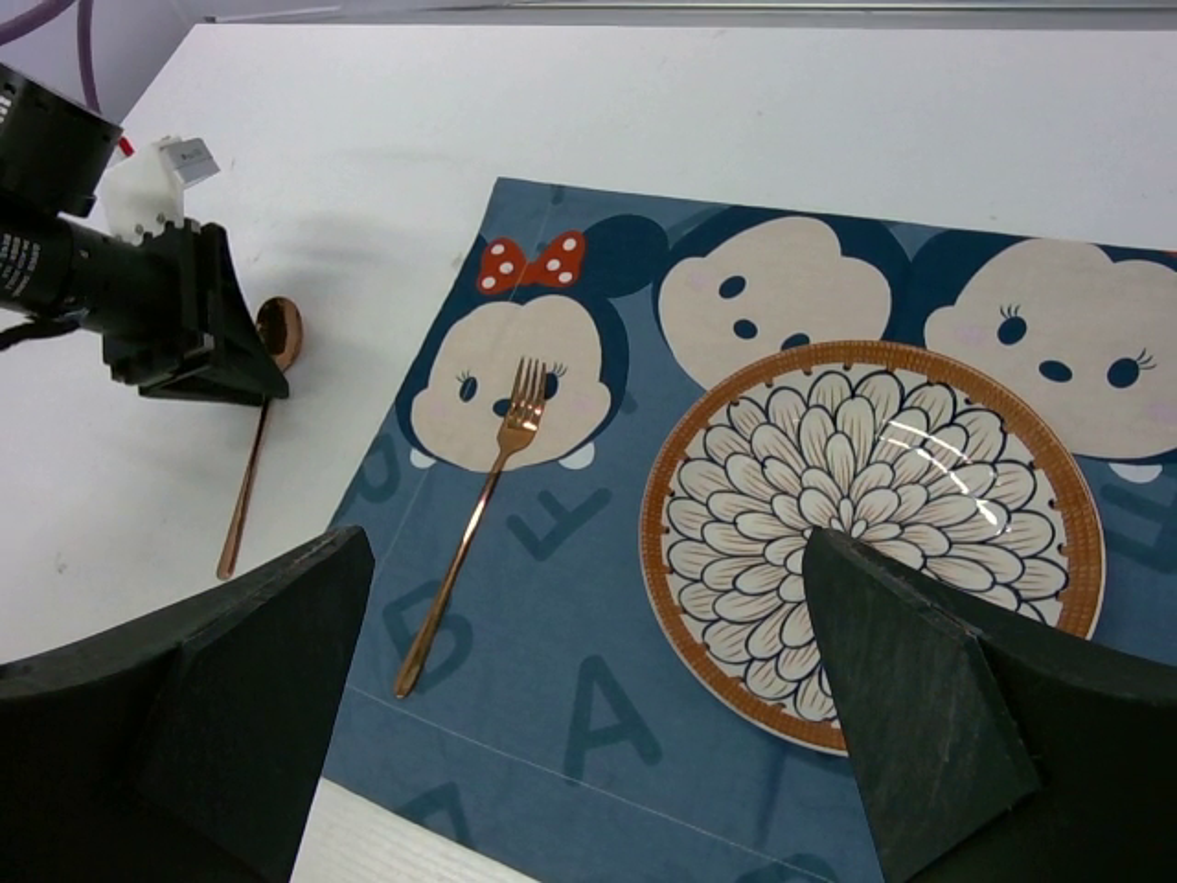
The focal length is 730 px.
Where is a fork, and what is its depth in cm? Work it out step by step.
Position in the image: (525, 412)
Endpoints: (413, 689), (541, 363)
Span in pixels = √((541 - 413)² + (689 - 363)²) = 350 px
True span ≈ 21.0 cm
Distance = focal length × true span / span in pixels = 730 × 21.0 / 350 = 43.8 cm
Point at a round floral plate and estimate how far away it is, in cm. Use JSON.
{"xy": [885, 442], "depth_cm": 37.8}
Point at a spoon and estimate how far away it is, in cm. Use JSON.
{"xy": [280, 321], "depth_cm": 53.2}
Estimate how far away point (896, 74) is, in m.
0.499
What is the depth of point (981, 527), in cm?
34.7
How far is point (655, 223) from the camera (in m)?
0.497
